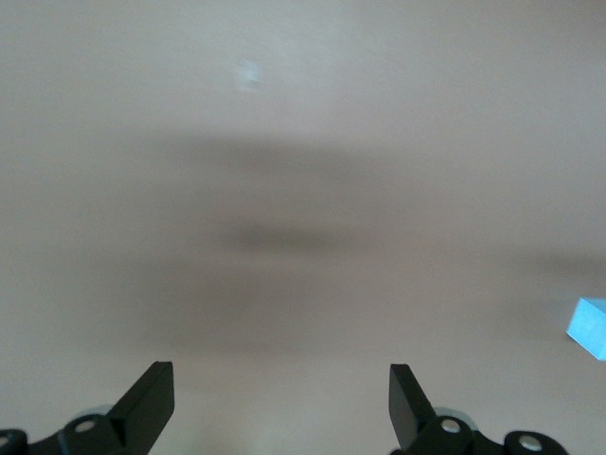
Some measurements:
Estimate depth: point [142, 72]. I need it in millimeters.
roughly 379 millimeters
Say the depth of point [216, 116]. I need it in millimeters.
roughly 399 millimeters
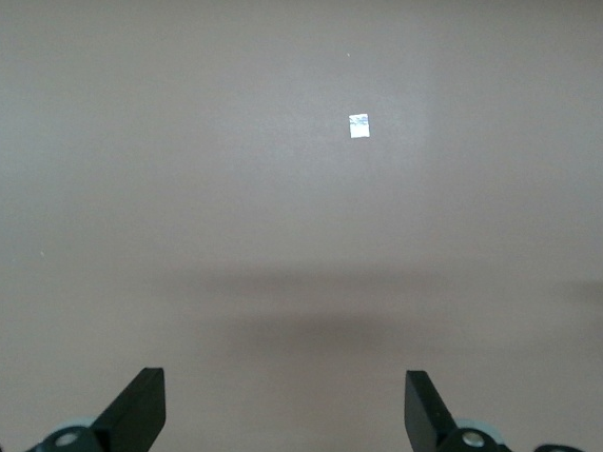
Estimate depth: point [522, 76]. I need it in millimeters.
roughly 516 millimeters
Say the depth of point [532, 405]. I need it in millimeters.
roughly 555 millimeters
